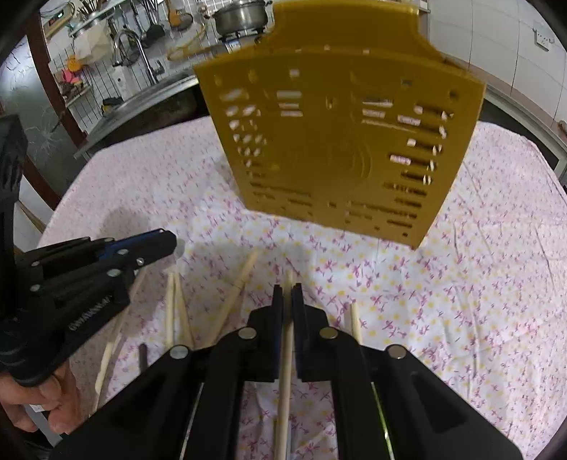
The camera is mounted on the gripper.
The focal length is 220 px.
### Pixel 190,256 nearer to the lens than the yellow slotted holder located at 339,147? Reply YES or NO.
NO.

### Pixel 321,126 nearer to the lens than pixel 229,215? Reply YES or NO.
YES.

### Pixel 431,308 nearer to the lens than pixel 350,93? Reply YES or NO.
NO.

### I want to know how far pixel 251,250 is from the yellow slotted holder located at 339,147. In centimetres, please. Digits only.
10.0

